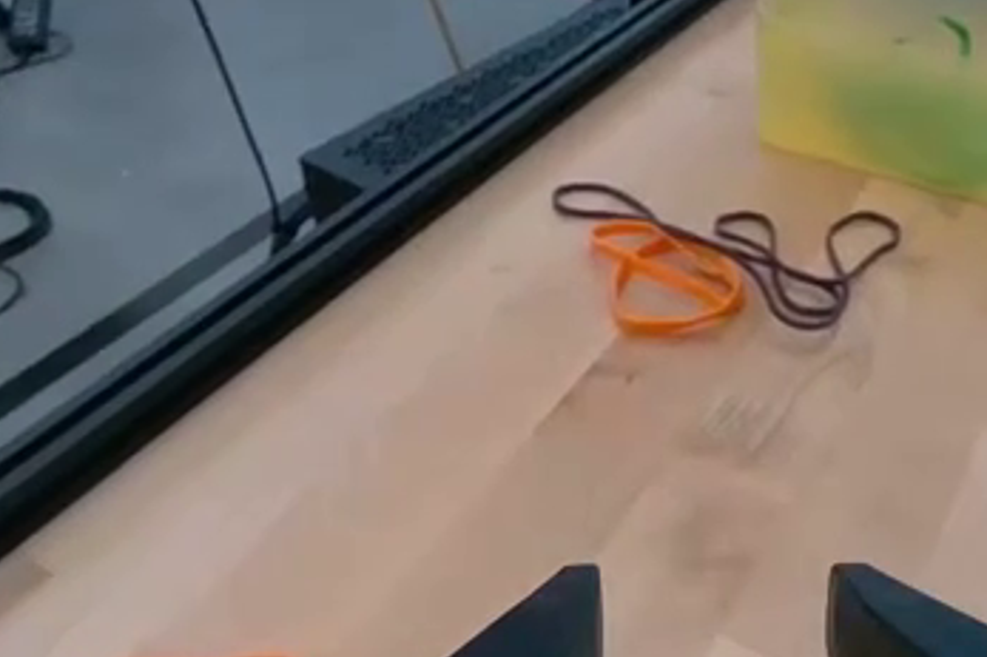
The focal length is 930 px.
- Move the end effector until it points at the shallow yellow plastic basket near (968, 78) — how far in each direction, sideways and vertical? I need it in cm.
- 14.0cm to the right, then 7.7cm up.
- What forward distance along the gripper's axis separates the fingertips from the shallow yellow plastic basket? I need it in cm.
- 34.8cm.
